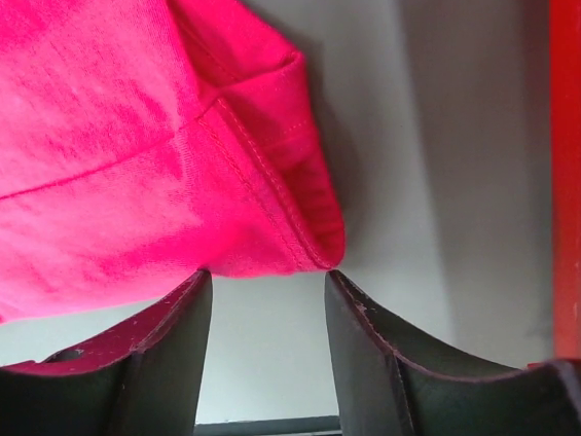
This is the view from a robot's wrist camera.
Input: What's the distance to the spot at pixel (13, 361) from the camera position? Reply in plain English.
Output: From the lens, the spot at pixel (13, 361) is about 227 millimeters away.
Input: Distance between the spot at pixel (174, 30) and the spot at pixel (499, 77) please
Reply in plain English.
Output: The segment joining the spot at pixel (174, 30) and the spot at pixel (499, 77) has a length of 93 millimeters.
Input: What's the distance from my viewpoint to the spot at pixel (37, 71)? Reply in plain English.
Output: The camera sees the spot at pixel (37, 71) at a depth of 123 millimeters.
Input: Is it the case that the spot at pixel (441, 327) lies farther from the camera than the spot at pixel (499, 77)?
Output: yep
